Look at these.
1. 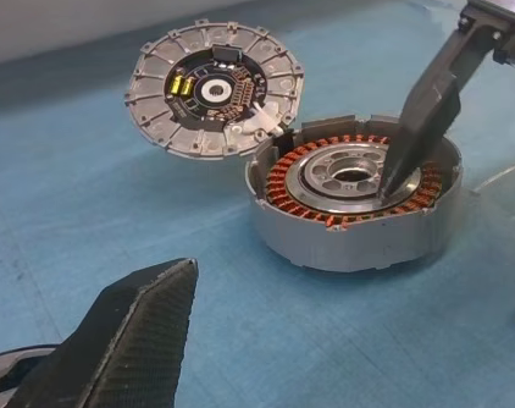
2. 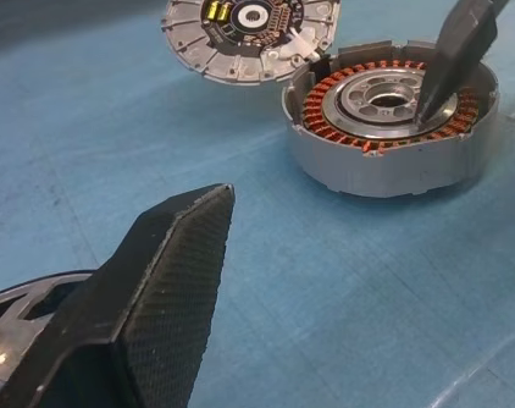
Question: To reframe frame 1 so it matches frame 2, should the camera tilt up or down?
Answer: down

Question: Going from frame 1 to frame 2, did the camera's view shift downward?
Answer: yes

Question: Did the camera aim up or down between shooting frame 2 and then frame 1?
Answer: up

